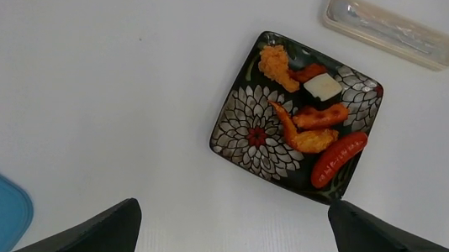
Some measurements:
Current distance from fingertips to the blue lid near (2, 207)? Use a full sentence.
The distance from the fingertips to the blue lid near (2, 207) is 15.7 inches.
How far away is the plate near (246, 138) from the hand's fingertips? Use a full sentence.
Distance from the claw tips to the plate near (246, 138) is estimated at 11.7 inches.
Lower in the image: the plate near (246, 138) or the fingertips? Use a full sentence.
The fingertips are lower in the image.
